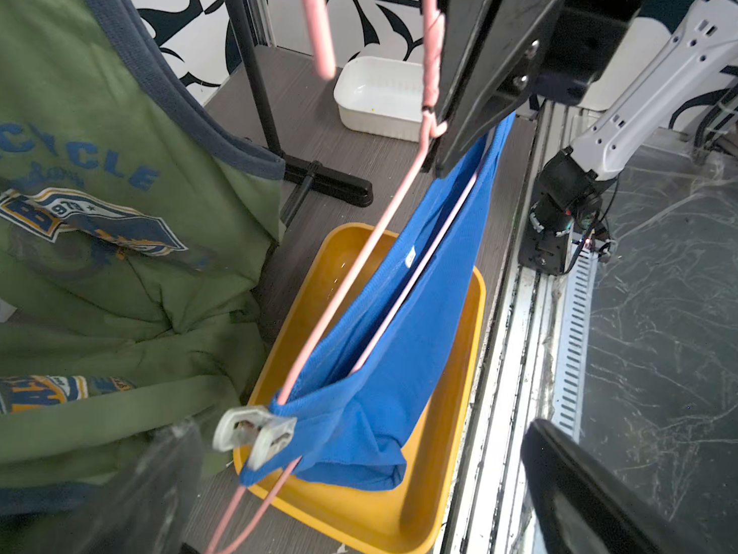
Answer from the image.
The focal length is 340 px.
### how far from the yellow tray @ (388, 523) are the gripper tips right now
A: 80.8 cm
B: 41.1 cm
B

